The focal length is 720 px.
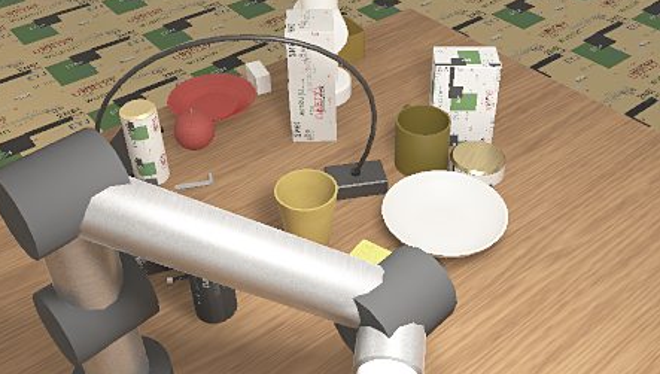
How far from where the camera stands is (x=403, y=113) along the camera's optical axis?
1119mm

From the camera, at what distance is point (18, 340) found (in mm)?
906

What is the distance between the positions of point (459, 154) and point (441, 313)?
1.462 feet

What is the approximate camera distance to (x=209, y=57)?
2623mm

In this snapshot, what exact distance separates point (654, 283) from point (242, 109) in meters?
0.701

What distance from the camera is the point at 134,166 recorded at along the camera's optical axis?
1.095 meters

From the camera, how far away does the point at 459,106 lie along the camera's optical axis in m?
1.125

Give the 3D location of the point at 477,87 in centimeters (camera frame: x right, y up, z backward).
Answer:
(22.8, 15.5, -110.0)

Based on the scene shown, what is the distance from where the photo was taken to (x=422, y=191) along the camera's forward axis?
1070 millimetres

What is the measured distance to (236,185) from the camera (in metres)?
1.119

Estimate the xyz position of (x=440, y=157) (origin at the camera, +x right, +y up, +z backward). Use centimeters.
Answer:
(16.9, 4.7, -109.8)

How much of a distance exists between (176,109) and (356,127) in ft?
1.039

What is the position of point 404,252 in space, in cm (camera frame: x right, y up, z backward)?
(7.4, -6.4, -72.3)

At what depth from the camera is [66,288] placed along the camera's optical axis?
26.88 inches

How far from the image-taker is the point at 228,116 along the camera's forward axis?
1.224 metres
